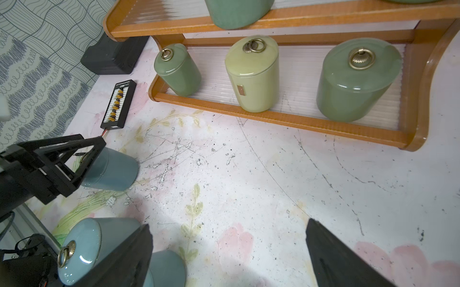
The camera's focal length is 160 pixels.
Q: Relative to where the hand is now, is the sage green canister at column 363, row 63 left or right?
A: Confirmed: right.
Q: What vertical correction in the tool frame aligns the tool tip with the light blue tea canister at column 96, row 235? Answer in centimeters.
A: You'd move 13.1 centimetres down.
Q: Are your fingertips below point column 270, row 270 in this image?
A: No.
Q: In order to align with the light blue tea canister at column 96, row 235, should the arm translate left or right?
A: Left, that's it.
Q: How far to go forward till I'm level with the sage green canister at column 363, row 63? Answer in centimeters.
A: Roughly 12.9 centimetres.
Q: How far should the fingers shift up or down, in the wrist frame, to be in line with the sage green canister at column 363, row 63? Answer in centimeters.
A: Looks like 8.0 centimetres up.
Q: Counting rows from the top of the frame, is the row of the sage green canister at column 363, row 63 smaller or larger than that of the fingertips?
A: The row number is smaller for the sage green canister at column 363, row 63.
